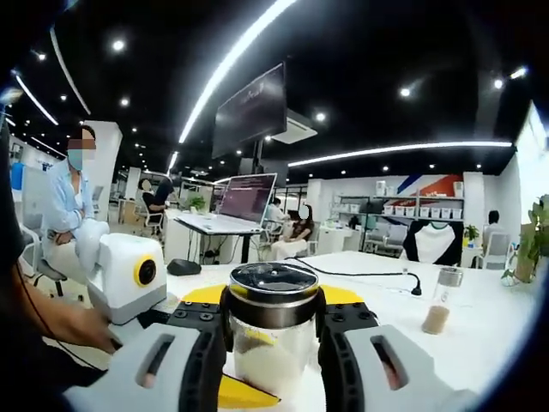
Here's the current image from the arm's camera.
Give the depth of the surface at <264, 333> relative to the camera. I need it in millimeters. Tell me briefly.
From the lens, the surface at <264, 333> is about 81mm away.
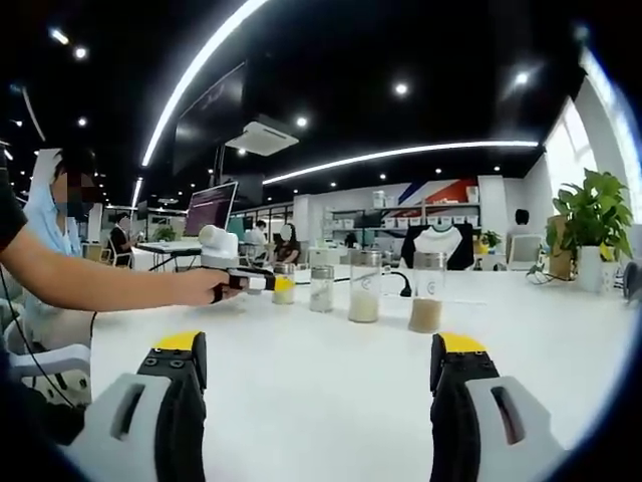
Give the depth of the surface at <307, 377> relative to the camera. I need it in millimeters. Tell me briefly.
From the lens, the surface at <307, 377> is about 182mm away.
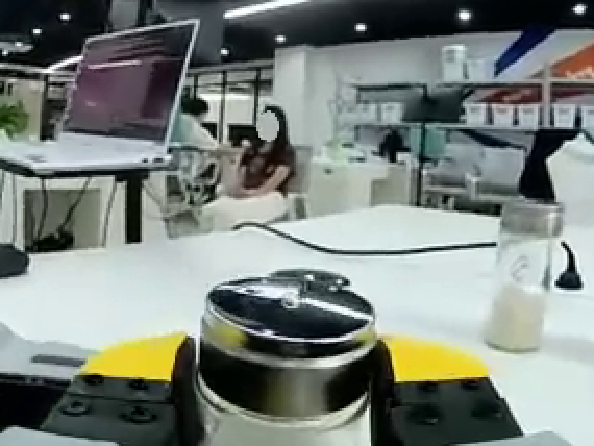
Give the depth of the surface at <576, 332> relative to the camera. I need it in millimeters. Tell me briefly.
From the lens, the surface at <576, 332> is about 346mm away.
